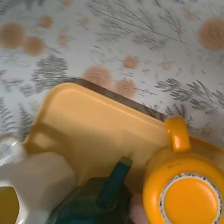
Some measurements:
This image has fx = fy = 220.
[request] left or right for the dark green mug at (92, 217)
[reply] left
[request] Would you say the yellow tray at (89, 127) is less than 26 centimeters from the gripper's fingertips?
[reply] yes
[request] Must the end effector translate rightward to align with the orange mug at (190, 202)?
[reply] yes
